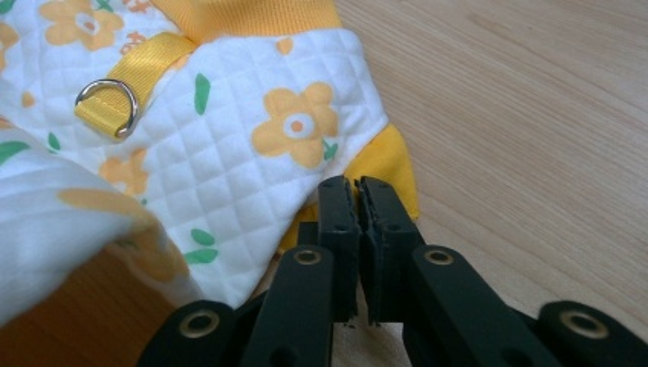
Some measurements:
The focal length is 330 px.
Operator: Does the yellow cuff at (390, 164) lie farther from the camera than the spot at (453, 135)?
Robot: no
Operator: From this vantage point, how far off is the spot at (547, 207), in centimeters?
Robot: Approximately 11.5 cm.
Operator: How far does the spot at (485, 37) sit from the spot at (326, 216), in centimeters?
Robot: My estimate is 13.4 cm.
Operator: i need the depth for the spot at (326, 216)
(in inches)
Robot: Close to 3.1 in.
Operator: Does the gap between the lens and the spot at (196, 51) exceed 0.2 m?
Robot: no
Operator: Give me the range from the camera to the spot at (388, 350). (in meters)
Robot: Close to 0.096 m.
